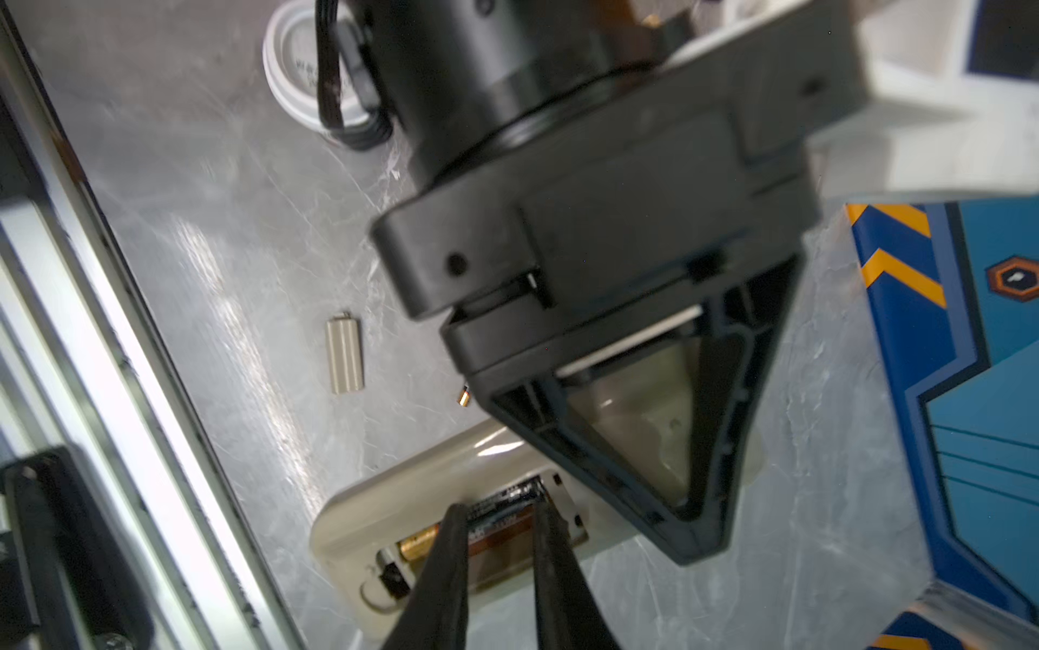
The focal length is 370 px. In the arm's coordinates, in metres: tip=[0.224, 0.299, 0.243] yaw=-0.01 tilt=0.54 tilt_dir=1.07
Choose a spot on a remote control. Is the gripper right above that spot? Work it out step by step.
Remote control: at (394, 507)
Spot straight below the gripper: (494, 507)
Offset right in the image ~ -0.027 m
Offset up in the image ~ 0.001 m
Image right, in the arm's axes = (cos(yaw), sin(yaw)) = (cos(-0.01), sin(-0.01)) = (1.000, -0.010)
Image up, in the arm's axes = (-sin(yaw), cos(yaw)) = (0.010, 1.000)
Move = offset right * image right + offset up * image up = -0.027 * (1.000, -0.010) + 0.001 * (0.010, 1.000) = (-0.027, 0.001) m
Target = tip + move = (0.224, 0.299) + (-0.027, 0.001) = (0.197, 0.300) m
Length of the move = sqrt((-0.027)**2 + 0.001**2) = 0.027 m
Lined up (within 0.02 m)? 0.027 >= 0.02, so no
